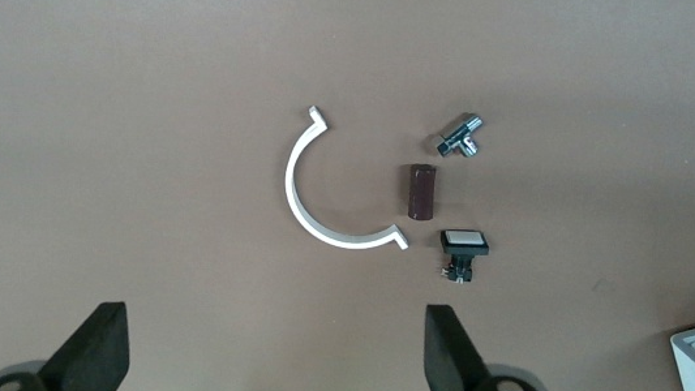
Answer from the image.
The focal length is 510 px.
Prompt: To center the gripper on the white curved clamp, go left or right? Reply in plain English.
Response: The side of the gripper that the white curved clamp is on is the right.

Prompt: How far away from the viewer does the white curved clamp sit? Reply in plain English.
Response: The picture puts the white curved clamp at a depth of 23.8 in.

